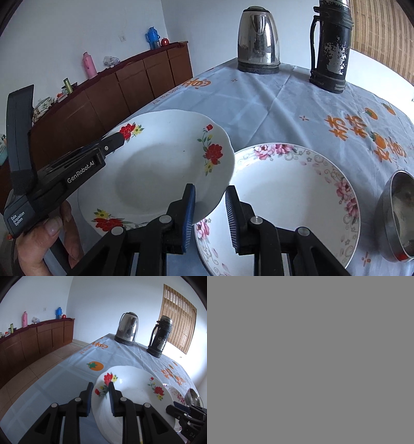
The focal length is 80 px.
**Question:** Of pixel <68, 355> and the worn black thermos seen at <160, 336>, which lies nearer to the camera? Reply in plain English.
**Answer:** Of the worn black thermos seen at <160, 336> and pixel <68, 355>, the one nearer the lens is the worn black thermos seen at <160, 336>.

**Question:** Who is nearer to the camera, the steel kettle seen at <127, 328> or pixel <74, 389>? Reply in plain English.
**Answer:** Of the steel kettle seen at <127, 328> and pixel <74, 389>, nearest the camera position is pixel <74, 389>.

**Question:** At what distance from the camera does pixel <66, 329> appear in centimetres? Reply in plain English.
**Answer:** The photo places pixel <66, 329> at a depth of 187.8 cm.

